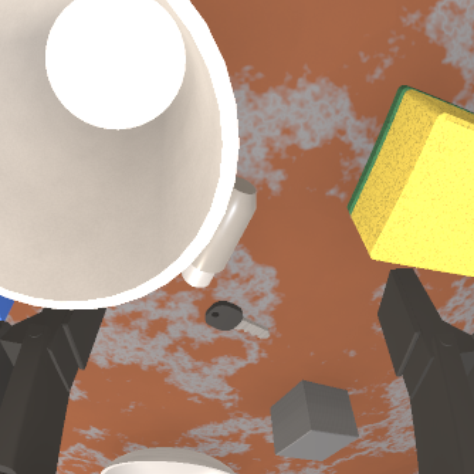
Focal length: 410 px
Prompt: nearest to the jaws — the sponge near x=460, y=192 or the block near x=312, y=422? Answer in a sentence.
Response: The closer one is the sponge.

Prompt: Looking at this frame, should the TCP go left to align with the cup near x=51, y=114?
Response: yes

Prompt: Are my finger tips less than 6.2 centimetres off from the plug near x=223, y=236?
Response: yes

